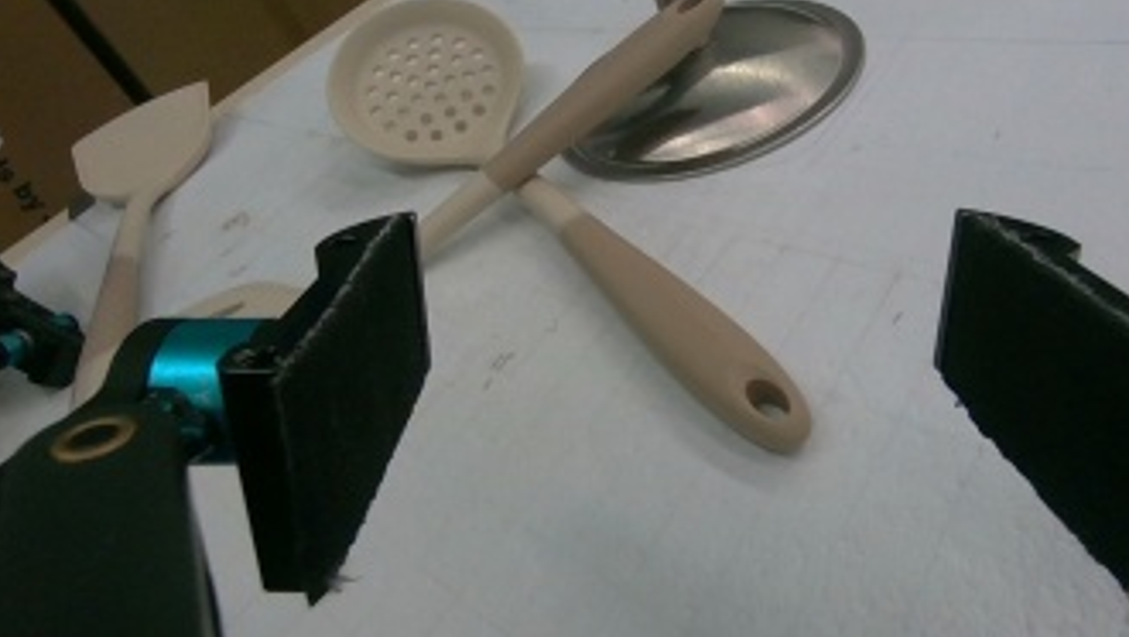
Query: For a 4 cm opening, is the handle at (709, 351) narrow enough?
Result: Yes
